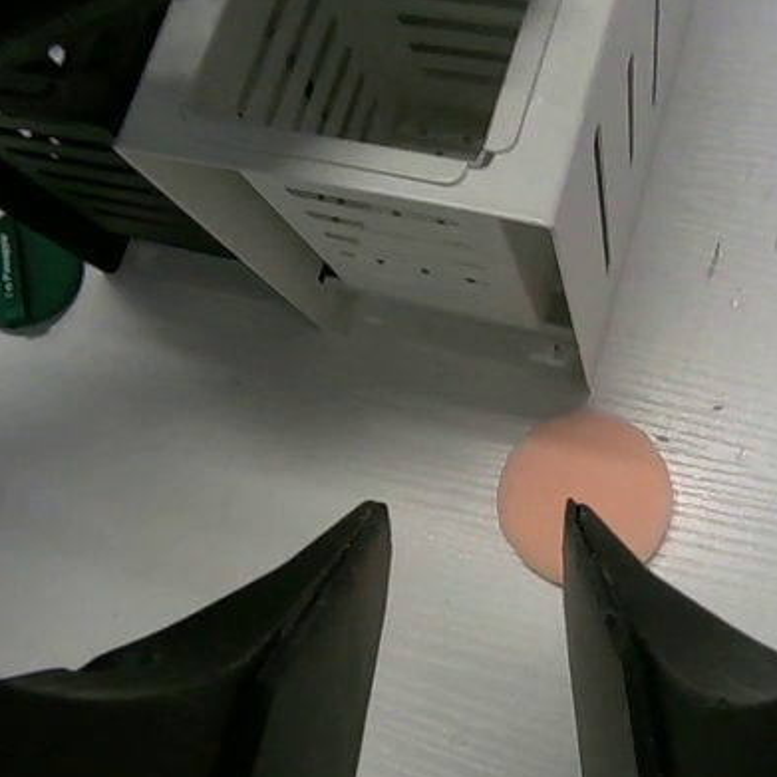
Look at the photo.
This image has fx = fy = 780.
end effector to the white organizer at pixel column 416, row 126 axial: 189 millimeters
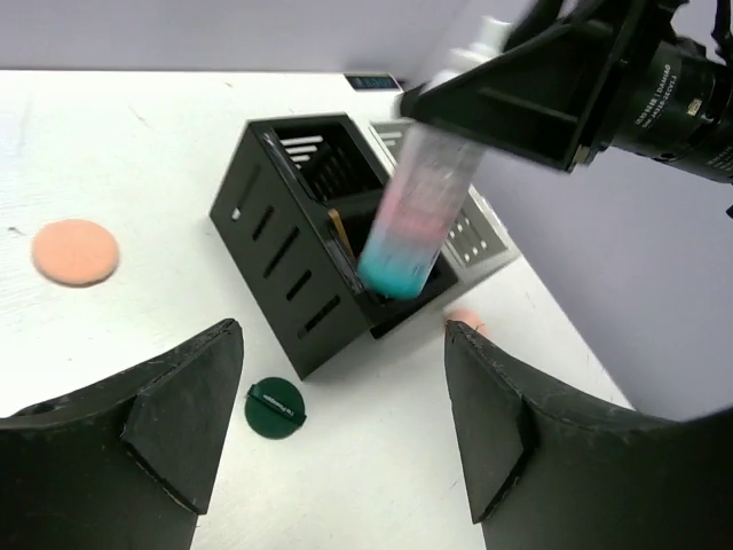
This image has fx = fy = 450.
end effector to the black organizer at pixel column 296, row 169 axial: 206 millimeters
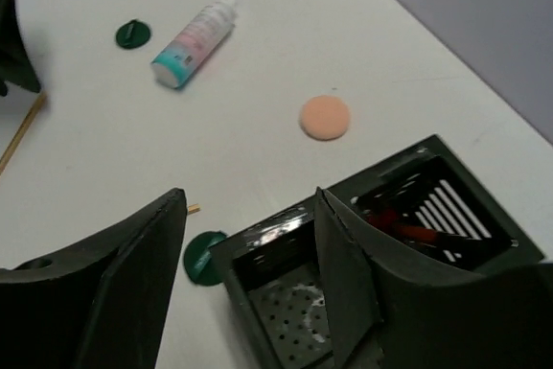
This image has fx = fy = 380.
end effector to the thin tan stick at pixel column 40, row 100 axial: 277 millimeters
